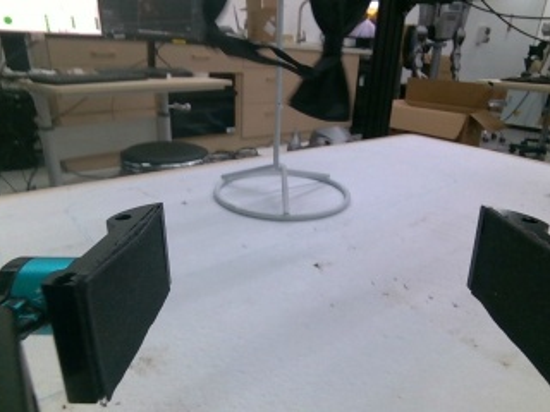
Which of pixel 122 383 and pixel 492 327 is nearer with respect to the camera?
pixel 122 383

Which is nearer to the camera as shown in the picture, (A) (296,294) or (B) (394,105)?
(A) (296,294)

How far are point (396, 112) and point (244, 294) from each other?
2.15m

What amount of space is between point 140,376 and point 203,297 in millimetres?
61

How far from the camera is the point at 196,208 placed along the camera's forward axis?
34.4 cm

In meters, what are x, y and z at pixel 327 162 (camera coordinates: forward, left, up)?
(0.508, -0.072, 0.060)

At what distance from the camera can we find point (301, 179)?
434 millimetres

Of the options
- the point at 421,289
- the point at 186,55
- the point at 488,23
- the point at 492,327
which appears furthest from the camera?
the point at 488,23

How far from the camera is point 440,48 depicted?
322.1 centimetres

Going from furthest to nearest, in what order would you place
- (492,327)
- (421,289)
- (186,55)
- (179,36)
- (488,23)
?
(488,23), (186,55), (179,36), (421,289), (492,327)

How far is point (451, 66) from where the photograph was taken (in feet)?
11.34

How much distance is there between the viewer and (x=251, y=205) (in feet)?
1.17

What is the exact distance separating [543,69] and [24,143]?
3027 mm

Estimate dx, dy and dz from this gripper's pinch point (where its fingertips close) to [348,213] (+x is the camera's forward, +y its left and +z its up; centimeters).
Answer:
(23.4, -5.6, 0.0)

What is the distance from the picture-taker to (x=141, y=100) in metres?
2.38

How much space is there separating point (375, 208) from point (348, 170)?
125 mm

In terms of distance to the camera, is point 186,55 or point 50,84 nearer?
point 50,84

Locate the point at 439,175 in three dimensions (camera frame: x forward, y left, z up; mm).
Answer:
(473, -210, 39)

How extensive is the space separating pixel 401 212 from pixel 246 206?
14.8 cm

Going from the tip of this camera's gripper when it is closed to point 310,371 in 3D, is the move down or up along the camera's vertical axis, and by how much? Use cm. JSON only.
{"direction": "down", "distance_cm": 6.9}

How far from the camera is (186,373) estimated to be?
16.8 centimetres

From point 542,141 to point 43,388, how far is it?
4.33 meters

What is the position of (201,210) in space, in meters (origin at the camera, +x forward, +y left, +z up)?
(0.339, 0.066, -0.004)

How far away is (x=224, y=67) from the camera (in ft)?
8.75

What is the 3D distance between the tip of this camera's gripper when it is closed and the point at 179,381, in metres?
0.10

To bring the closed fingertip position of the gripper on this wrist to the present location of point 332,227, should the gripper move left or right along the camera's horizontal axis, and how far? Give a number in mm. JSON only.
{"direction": "right", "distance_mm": 37}

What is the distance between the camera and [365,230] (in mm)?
314
